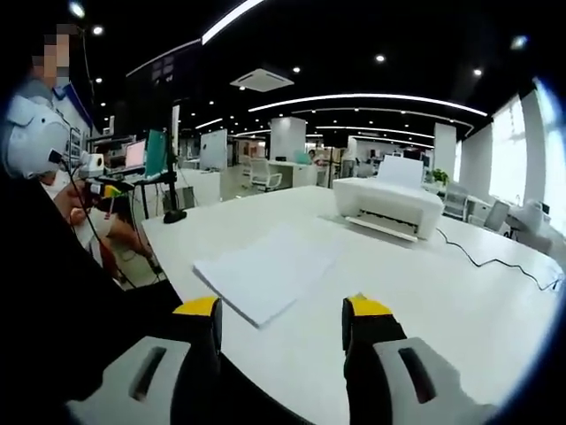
1. Work out how far the printer @ (389, 204) is from the spot at pixel (249, 318). (Unit: metres)
~0.571 m
2. Where along the depth axis is the printer @ (389, 204), counting from the camera in metres?
~0.576 m
3. How far away from the viewer does the spot at pixel (291, 374) sit in metres?
~0.159 m
4. how far between the spot at pixel (278, 69) and the spot at pixel (291, 374)
(Unit: metres)
~3.749 m
5. What's the range from the camera to the spot at pixel (196, 341) in metres?
~0.062 m
6. camera to the spot at pixel (252, 173) distance pls
(Unit: metres)
~3.816 m
7. Check: the spot at pixel (218, 141) nearer than 6 m to camera? (Y/N)
Y
8. Going by depth from the camera, is the spot at pixel (279, 242) the nearer one relative to the spot at pixel (278, 69)? (Y/N)
Y
